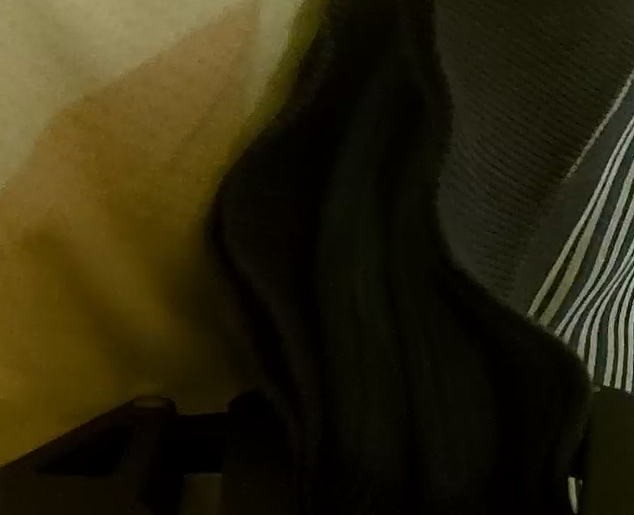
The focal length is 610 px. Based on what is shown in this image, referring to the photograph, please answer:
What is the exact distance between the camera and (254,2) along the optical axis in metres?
0.10

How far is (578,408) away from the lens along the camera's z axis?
86 millimetres

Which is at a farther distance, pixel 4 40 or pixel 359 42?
pixel 359 42

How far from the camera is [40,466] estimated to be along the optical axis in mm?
79

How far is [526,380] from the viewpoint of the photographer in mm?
90

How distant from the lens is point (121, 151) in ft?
0.31

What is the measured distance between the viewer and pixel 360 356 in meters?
0.10

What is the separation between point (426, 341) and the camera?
3.78 inches

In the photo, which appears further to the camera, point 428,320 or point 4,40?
point 428,320

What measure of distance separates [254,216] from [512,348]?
4.9 centimetres

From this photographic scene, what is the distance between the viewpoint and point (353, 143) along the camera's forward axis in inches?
4.25

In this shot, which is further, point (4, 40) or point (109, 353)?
point (109, 353)

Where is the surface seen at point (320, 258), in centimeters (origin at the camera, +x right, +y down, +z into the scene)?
(0.1, 0.0, 10.3)

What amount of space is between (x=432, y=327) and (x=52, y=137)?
0.07m

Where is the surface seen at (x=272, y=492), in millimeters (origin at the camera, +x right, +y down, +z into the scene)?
(-7, 30, 75)

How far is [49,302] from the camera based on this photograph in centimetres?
9.4

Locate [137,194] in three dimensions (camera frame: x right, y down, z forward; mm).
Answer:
(-30, -10, 100)

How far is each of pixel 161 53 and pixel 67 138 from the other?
0.067ft

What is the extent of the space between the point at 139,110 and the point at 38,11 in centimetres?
2.4
